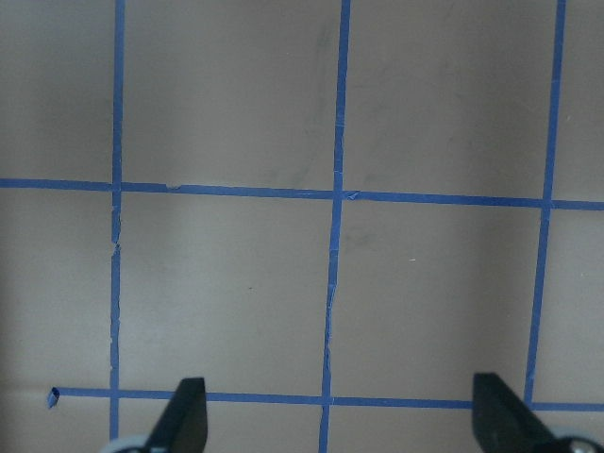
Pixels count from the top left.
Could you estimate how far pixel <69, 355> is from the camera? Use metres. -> 0.498
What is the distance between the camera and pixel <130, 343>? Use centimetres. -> 49.7
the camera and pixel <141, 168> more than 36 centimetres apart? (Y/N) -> Y.
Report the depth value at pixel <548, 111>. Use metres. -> 0.480
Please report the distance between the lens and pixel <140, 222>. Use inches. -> 19.1
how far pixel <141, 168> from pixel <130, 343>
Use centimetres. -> 19.7
